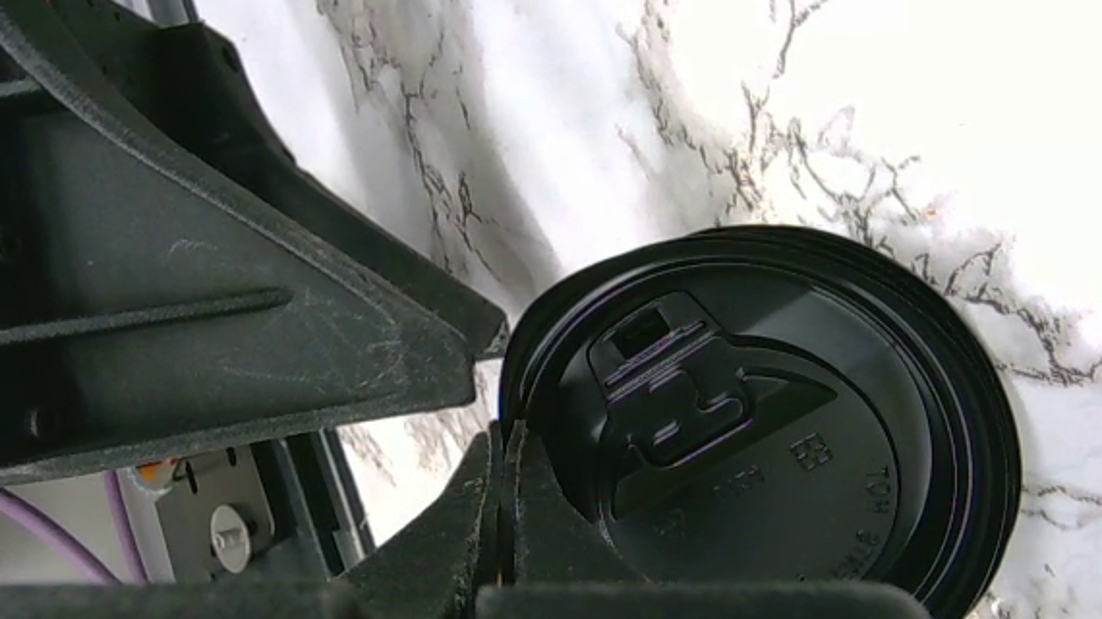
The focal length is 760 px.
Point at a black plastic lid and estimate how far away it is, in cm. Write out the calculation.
Location: (758, 403)
Endpoints: (506, 364), (1018, 455)
Apparent size = √((1018 − 506)² + (455 − 364)²) = 520 px
Real size ≈ 9.9 cm
Depth = focal length × real size / apparent size = 760 × 9.9 / 520 = 14.5 cm
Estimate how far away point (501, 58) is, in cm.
22.6
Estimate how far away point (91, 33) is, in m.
0.169
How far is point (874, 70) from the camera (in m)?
0.162
